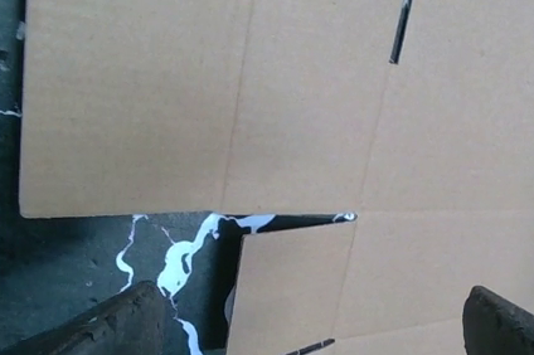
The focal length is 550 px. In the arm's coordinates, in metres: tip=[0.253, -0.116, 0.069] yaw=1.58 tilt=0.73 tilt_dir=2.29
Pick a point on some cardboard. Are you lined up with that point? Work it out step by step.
Cardboard: at (219, 97)
Where the gripper would land if lowered vertically: (225, 220)
Error right in the picture ≈ 0.001 m
Error up in the picture ≈ 0.042 m
Picture right, in the arm's axes = (cos(yaw), sin(yaw)) = (cos(1.58), sin(1.58)) = (-0.009, 1.000)
Picture up, in the arm's axes = (-sin(yaw), cos(yaw)) = (-1.000, -0.009)
Move = error right × picture right + error up × picture up = 0.001 × (-0.009, 1.000) + 0.042 × (-1.000, -0.009) = (-0.042, 0.001) m
New position = tip + move = (0.253, -0.116) + (-0.042, 0.001) = (0.211, -0.115) m
Distance to move = √((-0.042)² + 0.001²) = 0.042 m
Lined up (within 0.02 m)? 0.042 ≥ 0.02, so no
